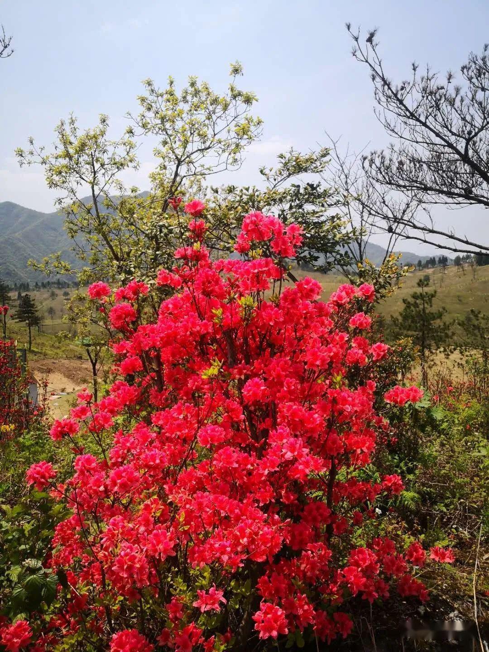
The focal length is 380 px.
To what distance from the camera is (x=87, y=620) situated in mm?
2104

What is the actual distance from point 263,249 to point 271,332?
0.83 metres

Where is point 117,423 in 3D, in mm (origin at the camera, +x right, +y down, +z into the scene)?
(-1834, 1402, 5477)

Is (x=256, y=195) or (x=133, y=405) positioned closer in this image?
(x=133, y=405)

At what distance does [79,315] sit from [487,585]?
8181mm

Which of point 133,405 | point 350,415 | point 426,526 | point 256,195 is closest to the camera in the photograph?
point 350,415

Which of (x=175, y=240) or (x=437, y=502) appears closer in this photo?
(x=437, y=502)

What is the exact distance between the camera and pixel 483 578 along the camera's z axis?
2.88 m

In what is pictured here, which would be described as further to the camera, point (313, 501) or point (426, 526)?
point (426, 526)

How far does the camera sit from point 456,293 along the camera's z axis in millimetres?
76812

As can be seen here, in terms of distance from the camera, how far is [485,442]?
14.4 ft

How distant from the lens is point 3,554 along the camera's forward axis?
1888 mm

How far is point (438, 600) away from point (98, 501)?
2.55m

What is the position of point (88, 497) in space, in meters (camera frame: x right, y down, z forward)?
(-0.88, 0.97, 2.14)

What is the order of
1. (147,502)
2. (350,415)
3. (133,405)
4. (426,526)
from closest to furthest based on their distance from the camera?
(147,502)
(350,415)
(133,405)
(426,526)

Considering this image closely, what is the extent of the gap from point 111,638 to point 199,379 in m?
1.47

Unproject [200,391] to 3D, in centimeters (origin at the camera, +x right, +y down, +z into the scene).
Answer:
(-30, 45, 256)

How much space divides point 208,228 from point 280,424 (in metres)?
3.20

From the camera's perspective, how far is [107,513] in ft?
6.98

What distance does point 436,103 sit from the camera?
6105 mm

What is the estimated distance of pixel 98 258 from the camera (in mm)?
9586

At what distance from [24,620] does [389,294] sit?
14.4ft

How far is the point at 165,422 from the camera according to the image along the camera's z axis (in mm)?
2250
